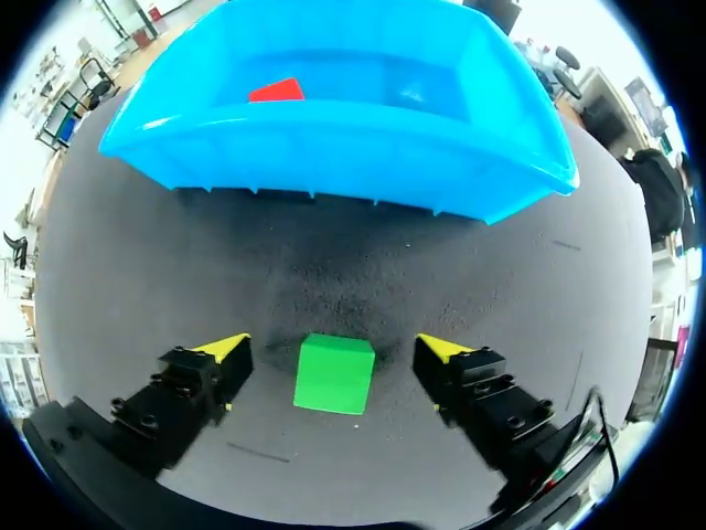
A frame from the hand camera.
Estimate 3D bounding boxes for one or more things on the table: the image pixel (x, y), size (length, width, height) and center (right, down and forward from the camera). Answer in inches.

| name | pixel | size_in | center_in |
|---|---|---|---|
| green cube | [334, 373] | [1.3, 1.2, 1.2] | [-0.3, 1.9, 3.9] |

